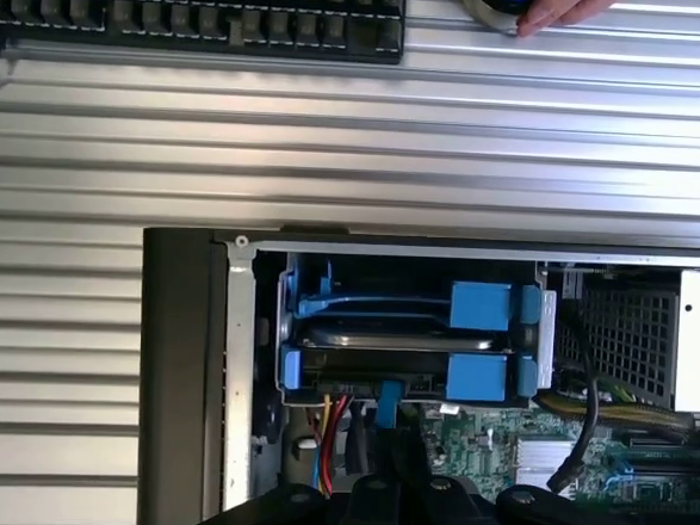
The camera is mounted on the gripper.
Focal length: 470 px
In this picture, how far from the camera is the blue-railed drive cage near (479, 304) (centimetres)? Approx. 20.7 centimetres.
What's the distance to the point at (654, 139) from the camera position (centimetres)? Approx. 37.5 centimetres.
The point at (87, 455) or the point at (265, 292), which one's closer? The point at (265, 292).
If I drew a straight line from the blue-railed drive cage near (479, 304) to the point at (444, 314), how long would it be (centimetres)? Approx. 2.5 centimetres.
